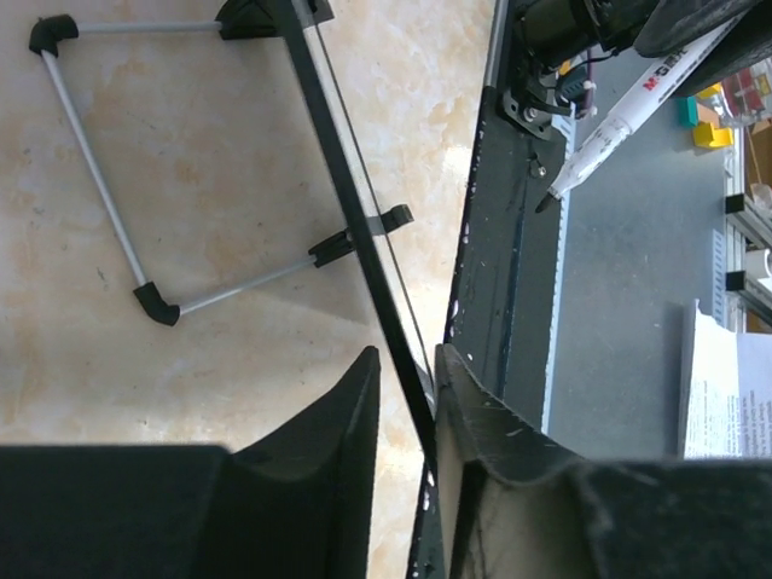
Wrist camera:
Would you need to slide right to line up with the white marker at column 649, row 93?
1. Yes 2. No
1
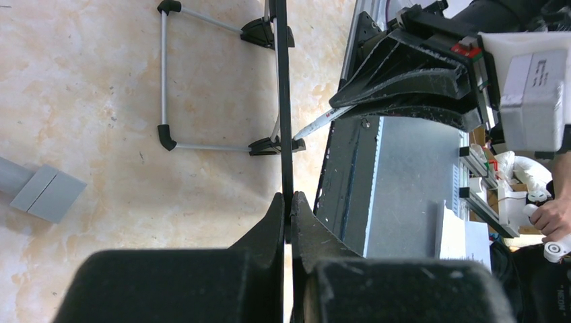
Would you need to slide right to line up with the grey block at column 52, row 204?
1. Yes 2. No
2
